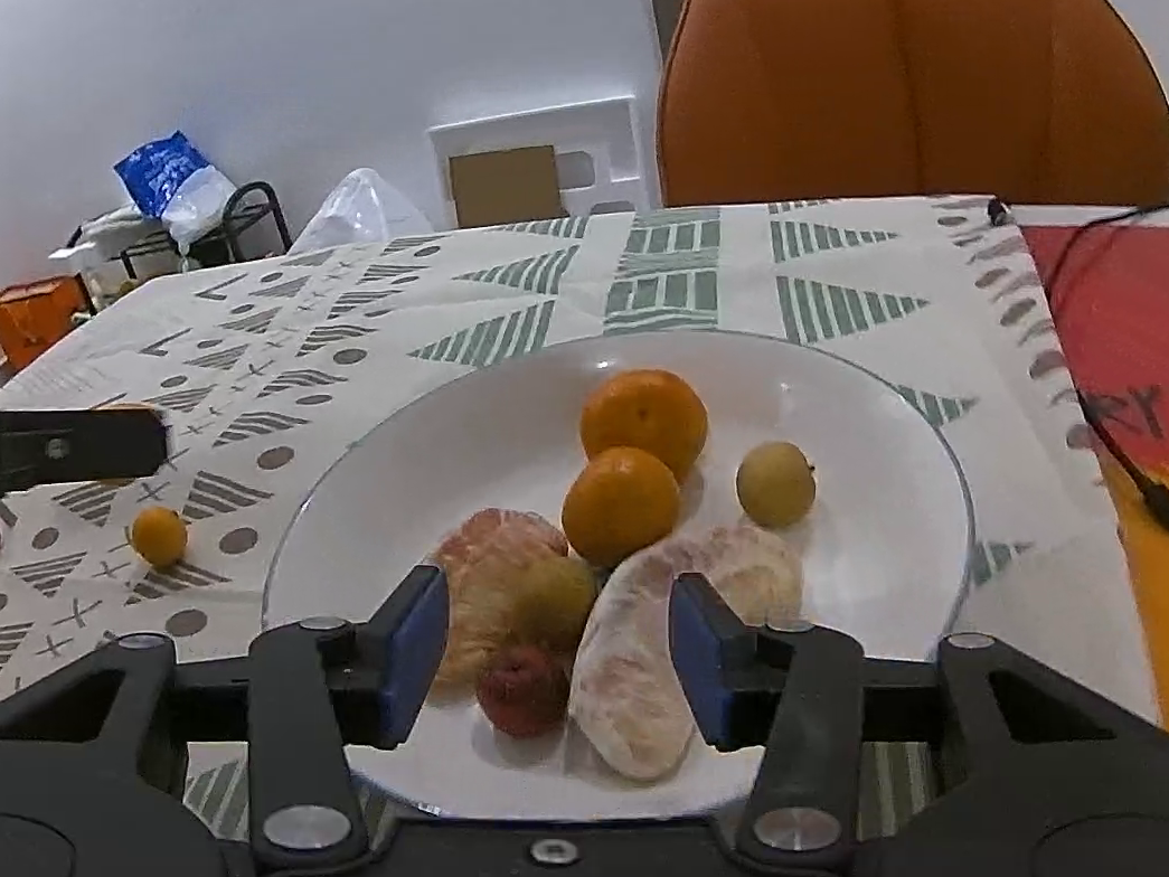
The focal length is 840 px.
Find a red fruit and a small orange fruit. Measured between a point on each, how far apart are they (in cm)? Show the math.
Red fruit: at (520, 691), depth ≈ 20.6 cm
Small orange fruit: at (620, 505), depth ≈ 24.3 cm
Offset across the image ≈ 5.2 cm
Depth offset = 24.3 − 20.6 = 3.7 cm
Total distance = √(offset across the image² + depth offset²) = √(5.2² + 3.7²) = 6.4 cm
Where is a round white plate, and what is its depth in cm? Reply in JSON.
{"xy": [496, 439], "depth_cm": 30.6}
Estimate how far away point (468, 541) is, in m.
0.253
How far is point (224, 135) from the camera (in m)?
1.918
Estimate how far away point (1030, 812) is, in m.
0.053
